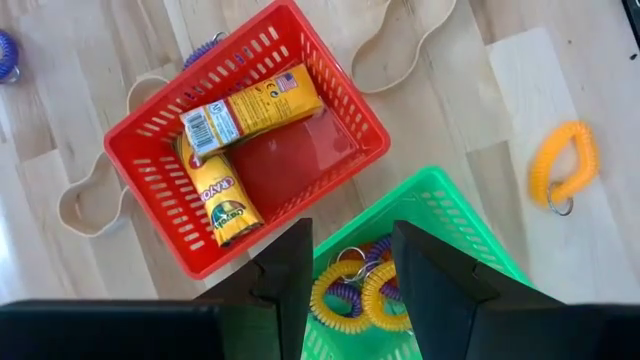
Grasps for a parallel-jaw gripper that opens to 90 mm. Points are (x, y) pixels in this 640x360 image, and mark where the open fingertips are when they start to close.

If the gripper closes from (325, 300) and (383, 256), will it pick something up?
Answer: No

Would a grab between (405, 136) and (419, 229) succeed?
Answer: No

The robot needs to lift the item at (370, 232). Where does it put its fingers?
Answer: [[416, 223], [469, 168]]

